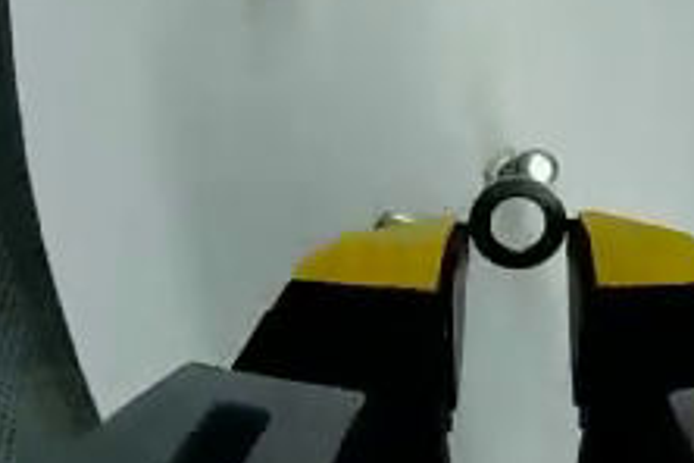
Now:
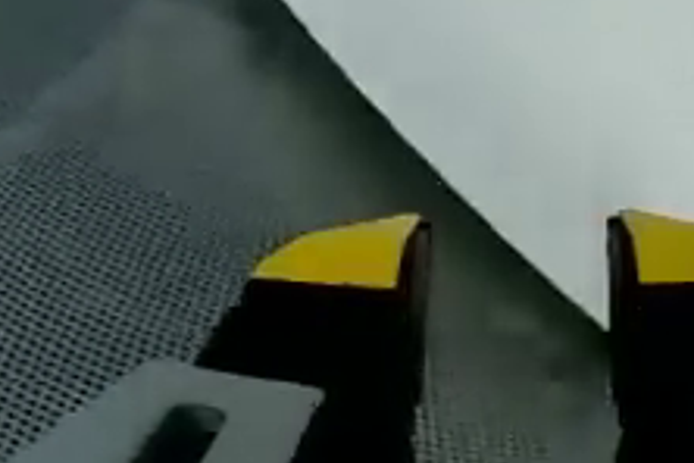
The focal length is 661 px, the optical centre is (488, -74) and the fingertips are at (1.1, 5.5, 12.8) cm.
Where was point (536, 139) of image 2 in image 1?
[110, 153]
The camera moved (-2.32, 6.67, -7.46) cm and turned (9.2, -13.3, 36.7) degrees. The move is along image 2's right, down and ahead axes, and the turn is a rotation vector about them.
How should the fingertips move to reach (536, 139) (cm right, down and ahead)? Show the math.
In image 1: (110, 153)
Lens distortion: too large to triangulate
Estimated depth: about 25.9 cm
Right of the camera: about 1.9 cm
Down from the camera: about 8.7 cm
From the fingertips = (right, down, depth) - fingertips = (1.9, 8.7, 25.9) - (1.1, 5.5, 12.8) = (0.8, 3.2, 13.1) cm
Between the fingers? no
